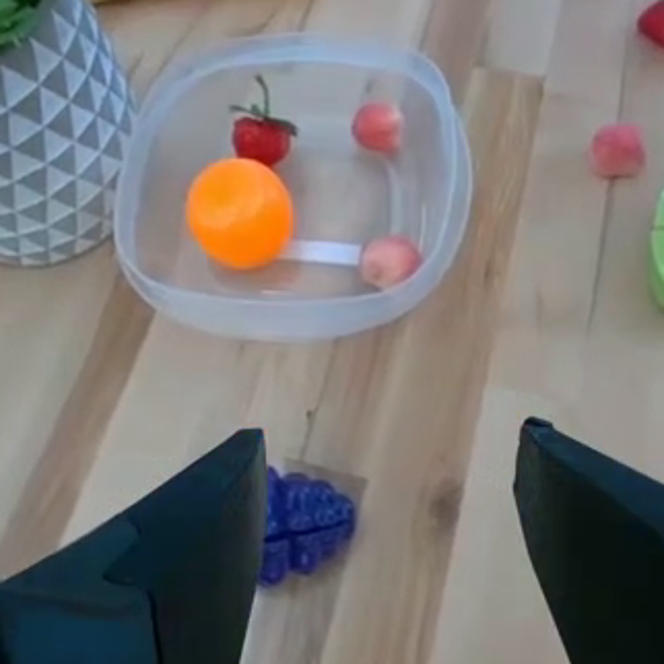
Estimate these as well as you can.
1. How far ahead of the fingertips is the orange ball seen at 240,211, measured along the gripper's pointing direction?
226 mm
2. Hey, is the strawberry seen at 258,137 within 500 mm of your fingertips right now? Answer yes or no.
yes
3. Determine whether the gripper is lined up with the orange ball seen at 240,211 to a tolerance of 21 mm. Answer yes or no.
no
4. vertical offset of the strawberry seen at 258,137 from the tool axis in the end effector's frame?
35 mm up
